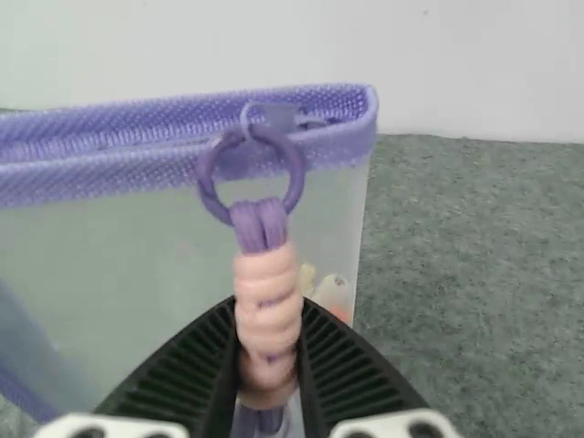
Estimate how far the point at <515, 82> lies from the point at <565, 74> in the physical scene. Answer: 4.7 centimeters
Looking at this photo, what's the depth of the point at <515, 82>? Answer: 42.4 centimeters
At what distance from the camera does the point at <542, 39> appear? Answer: 39.2 centimeters
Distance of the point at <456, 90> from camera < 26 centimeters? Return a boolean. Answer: false
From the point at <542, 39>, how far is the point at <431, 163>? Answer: 15.8 centimeters
